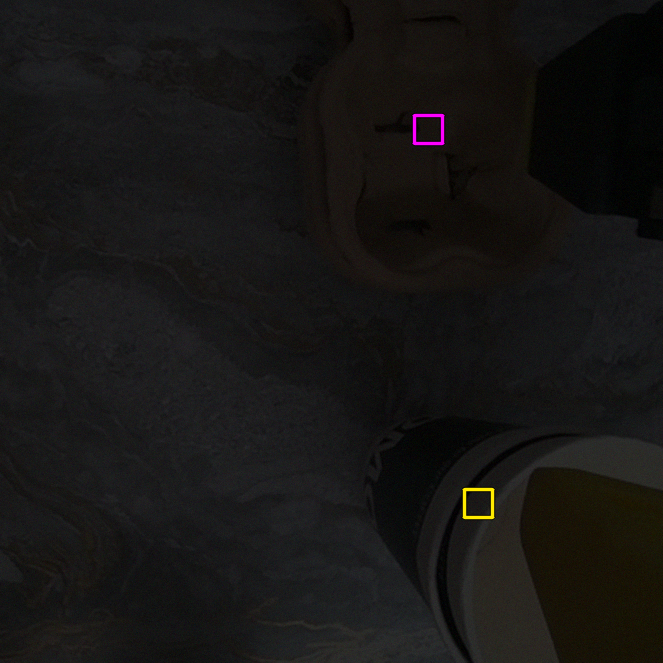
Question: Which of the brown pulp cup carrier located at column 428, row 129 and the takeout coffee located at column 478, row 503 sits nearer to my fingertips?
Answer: takeout coffee

